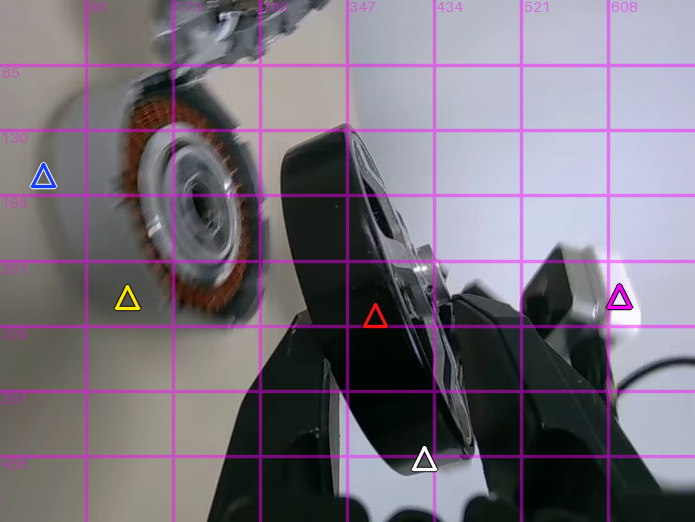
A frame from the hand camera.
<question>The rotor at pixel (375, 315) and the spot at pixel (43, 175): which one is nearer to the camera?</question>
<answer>The nearer one is the rotor at pixel (375, 315).</answer>
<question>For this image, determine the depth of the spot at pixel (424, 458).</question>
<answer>Its depth is about 3.1 inches.</answer>
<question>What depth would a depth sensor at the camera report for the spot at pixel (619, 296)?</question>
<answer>The depth is 6.9 inches.</answer>
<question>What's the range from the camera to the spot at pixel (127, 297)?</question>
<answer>The camera is 5.3 inches from the spot at pixel (127, 297).</answer>
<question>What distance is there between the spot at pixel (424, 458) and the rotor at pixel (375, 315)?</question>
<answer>Around 1.2 inches.</answer>
